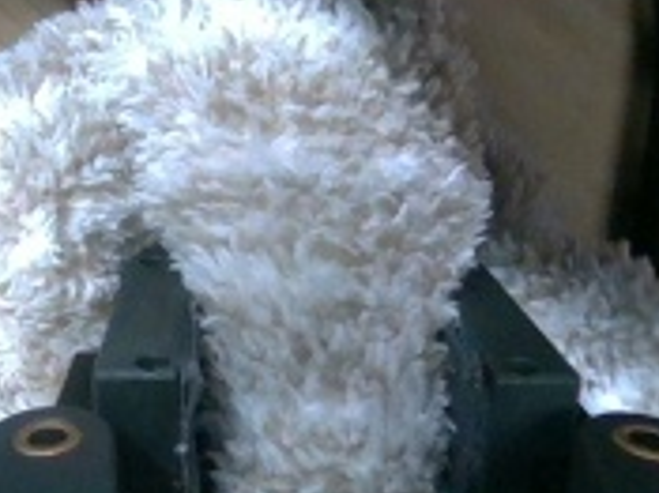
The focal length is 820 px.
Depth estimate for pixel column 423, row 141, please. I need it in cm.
approx. 10 centimetres
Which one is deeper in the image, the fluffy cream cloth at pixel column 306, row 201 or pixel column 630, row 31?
pixel column 630, row 31
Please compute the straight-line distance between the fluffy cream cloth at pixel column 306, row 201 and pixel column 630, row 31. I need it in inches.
approx. 5 inches
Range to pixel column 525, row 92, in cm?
approx. 18 centimetres
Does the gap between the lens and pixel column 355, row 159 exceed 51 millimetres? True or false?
true
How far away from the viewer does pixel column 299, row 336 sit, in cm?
approx. 9 centimetres
